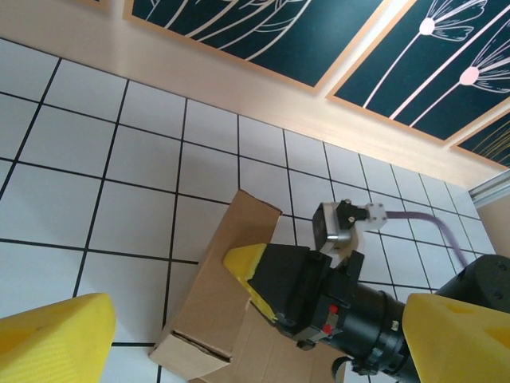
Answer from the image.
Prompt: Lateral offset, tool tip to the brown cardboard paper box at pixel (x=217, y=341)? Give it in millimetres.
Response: left: 29 mm

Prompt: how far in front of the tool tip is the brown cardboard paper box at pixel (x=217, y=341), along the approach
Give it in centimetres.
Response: 9.2 cm

